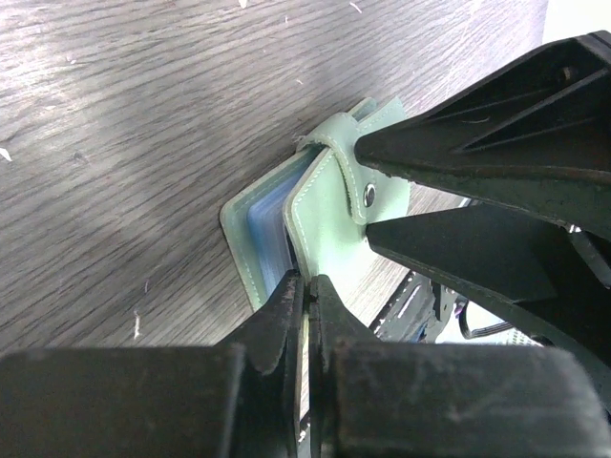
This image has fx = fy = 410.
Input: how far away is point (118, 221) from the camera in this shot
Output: roughly 0.108 meters
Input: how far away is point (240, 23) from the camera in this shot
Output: roughly 0.126 meters
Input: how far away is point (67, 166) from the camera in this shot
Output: roughly 0.095 meters
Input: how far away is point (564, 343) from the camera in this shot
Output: roughly 0.137 meters
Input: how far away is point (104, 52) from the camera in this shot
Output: roughly 0.096 meters
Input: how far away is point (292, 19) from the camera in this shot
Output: roughly 0.144 meters
